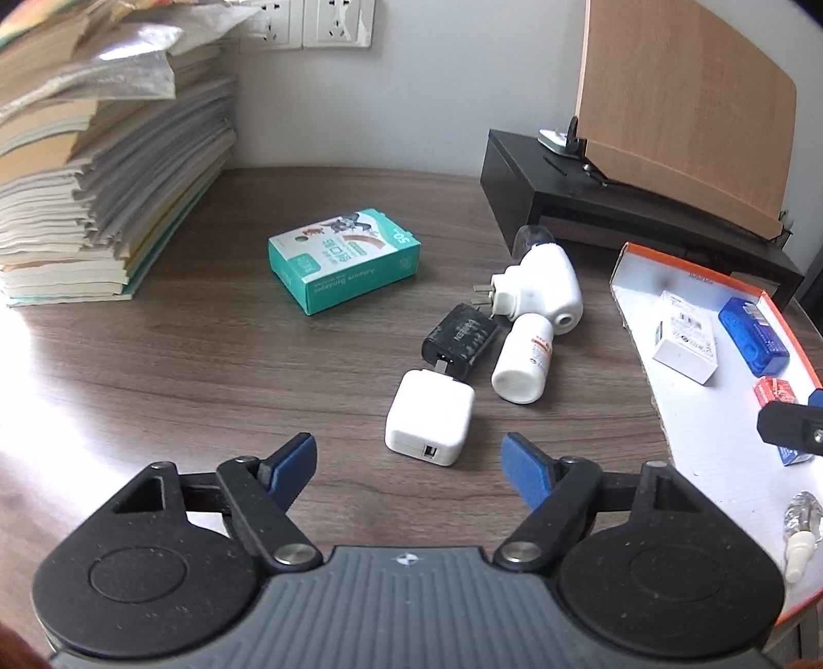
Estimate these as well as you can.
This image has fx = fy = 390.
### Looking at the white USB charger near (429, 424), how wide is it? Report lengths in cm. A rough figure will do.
Best guess: 4 centimeters.

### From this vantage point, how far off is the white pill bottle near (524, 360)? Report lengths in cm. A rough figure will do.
22 centimeters, roughly.

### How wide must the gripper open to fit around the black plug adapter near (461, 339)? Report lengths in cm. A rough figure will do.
Around 3 centimeters, I'd say.

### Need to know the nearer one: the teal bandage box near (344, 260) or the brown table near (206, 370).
The brown table is in front.

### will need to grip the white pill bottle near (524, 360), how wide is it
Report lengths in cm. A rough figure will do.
3 centimeters wide.

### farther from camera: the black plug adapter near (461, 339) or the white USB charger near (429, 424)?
It would be the black plug adapter.

